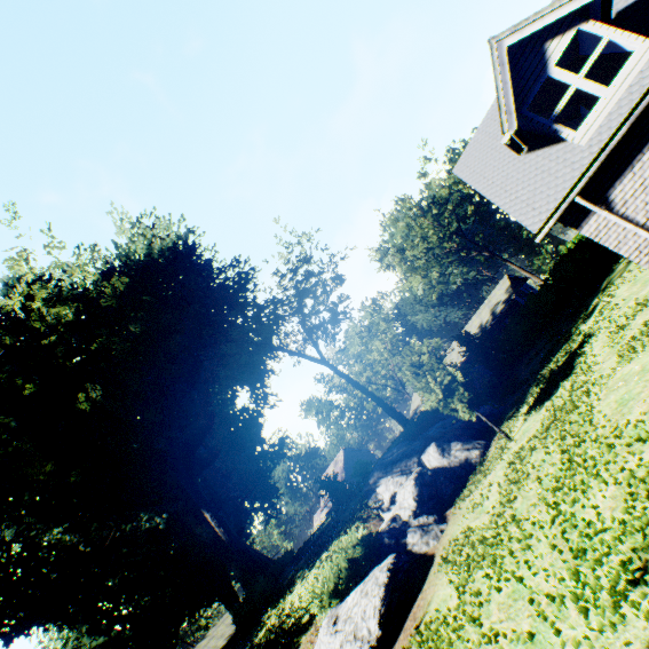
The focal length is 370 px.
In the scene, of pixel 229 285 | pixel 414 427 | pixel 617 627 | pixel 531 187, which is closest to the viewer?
pixel 617 627

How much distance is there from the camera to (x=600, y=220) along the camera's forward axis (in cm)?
857

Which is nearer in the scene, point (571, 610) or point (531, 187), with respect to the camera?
point (571, 610)

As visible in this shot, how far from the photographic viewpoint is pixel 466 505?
12.4 metres

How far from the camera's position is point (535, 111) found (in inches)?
545

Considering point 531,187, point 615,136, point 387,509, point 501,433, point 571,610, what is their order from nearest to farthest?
point 571,610 < point 615,136 < point 531,187 < point 501,433 < point 387,509

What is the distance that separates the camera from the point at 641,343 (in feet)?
29.0

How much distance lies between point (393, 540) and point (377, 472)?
428cm

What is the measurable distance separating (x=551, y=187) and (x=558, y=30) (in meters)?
3.44

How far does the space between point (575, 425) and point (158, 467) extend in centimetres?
2406

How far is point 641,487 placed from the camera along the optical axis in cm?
506

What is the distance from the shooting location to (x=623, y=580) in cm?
430

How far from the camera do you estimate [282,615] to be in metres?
14.2

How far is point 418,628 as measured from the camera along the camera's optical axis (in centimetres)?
827

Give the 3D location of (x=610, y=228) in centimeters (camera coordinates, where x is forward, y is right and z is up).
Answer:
(850, 669, 225)

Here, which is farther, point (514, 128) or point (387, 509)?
point (387, 509)

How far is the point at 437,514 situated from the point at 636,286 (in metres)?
10.8

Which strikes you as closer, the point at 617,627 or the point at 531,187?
the point at 617,627

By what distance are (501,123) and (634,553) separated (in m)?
8.92

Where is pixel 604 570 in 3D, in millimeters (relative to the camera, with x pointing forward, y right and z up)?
(4671, 3565, -3129)

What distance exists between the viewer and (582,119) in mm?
15789

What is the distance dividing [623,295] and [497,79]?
9558 mm

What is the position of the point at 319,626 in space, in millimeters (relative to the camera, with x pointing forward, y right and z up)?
(11452, -150, -9353)
